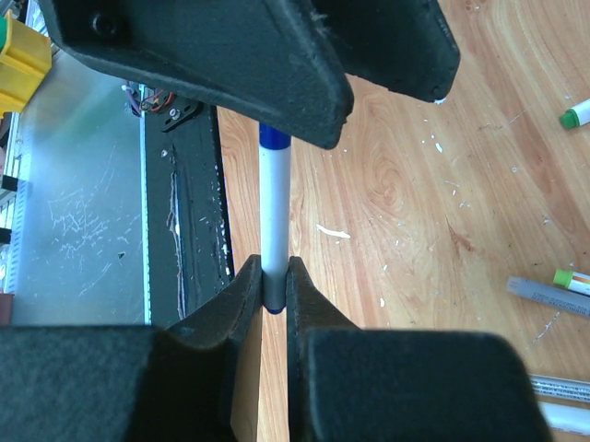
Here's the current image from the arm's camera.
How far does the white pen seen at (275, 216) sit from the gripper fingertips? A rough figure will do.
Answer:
Roughly 4 centimetres
